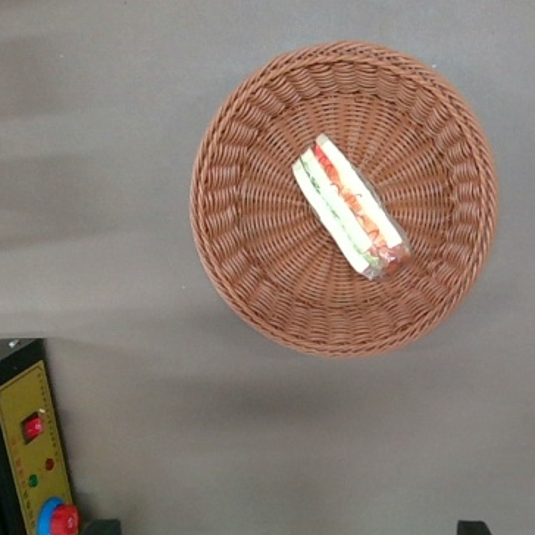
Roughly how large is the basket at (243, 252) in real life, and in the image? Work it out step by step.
Physical span ≈ 29.3 cm
Edges: (233, 310), (454, 89)
Apparent span = √((454 − 233)² + (310 − 89)²) = 313 px
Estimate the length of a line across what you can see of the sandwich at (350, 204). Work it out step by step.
Physical span ≈ 5.2 cm
Edges: (323, 224), (371, 190)
Apparent span = √((371 − 323)² + (224 − 190)²) = 59 px
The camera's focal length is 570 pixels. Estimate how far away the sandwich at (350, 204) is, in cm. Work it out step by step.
Depth = focal length × physical span / apparent span = 570 × 5.2 / 59 = 50.2 cm
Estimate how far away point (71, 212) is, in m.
0.60
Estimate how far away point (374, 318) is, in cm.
60.6
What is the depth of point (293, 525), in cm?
71.9
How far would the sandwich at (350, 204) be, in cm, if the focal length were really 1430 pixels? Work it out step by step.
Depth = focal length × physical span / apparent span = 1430 × 5.2 / 59 = 126.0 cm
